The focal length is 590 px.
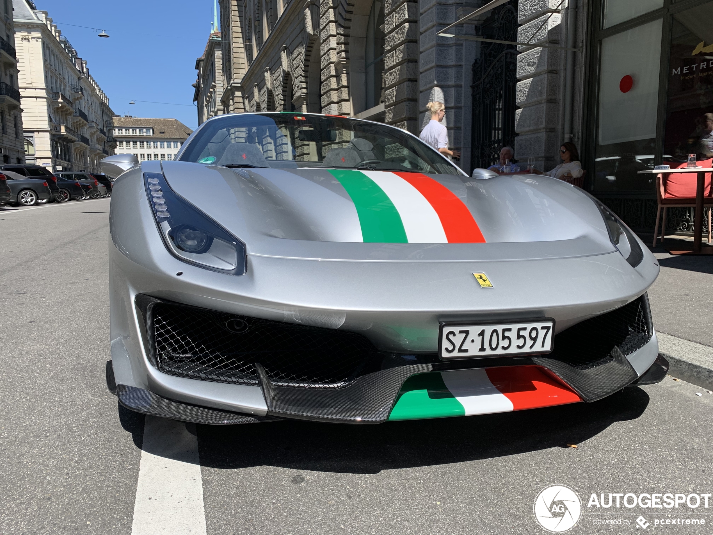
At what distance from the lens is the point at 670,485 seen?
1.71 m

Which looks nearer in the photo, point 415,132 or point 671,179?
point 671,179

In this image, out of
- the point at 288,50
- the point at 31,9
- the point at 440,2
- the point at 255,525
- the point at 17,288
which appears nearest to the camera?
the point at 255,525

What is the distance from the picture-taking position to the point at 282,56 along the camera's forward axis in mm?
22281

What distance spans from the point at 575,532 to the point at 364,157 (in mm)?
2195

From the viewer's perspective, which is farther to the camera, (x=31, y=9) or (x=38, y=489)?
(x=31, y=9)

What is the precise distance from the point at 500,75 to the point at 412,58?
91.7 inches

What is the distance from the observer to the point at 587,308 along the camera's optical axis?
1.79m

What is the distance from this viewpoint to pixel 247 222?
193cm

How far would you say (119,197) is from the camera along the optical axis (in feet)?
7.29

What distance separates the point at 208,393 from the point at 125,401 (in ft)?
0.91

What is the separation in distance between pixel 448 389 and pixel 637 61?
300 inches

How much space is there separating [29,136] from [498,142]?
55.7 metres

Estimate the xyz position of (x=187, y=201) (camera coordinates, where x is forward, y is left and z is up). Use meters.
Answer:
(2.01, 0.57, 0.22)

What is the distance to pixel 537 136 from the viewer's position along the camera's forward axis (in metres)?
8.40

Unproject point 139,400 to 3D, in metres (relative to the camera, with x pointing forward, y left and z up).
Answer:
(1.71, 0.62, -0.38)

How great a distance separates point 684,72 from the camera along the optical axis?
7.22 meters

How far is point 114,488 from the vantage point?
164 centimetres

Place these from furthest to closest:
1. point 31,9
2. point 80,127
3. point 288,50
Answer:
point 80,127, point 31,9, point 288,50

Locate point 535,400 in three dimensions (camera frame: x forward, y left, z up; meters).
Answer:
(1.76, -0.53, -0.39)

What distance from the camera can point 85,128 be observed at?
77938mm

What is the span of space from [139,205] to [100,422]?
0.78 metres

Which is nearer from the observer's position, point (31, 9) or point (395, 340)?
point (395, 340)
